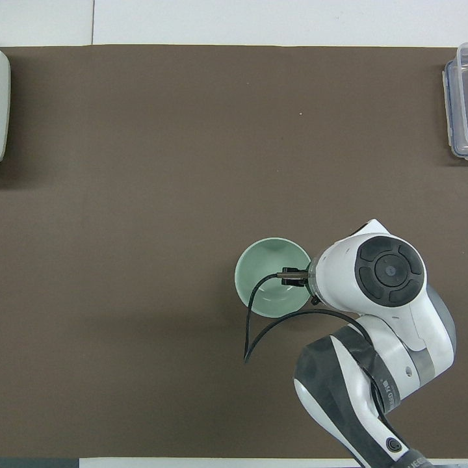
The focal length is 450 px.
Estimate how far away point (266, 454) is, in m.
0.813
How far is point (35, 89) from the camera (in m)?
0.889
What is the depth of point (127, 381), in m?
0.829
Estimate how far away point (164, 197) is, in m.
0.874
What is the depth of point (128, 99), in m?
0.889
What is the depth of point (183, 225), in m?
0.860
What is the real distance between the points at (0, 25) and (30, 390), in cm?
73.4
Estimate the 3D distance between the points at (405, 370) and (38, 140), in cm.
80.8
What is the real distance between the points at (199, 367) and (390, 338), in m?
0.480
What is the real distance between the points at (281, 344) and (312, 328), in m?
0.066
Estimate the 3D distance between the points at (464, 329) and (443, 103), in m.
0.440
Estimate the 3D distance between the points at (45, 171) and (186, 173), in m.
0.275
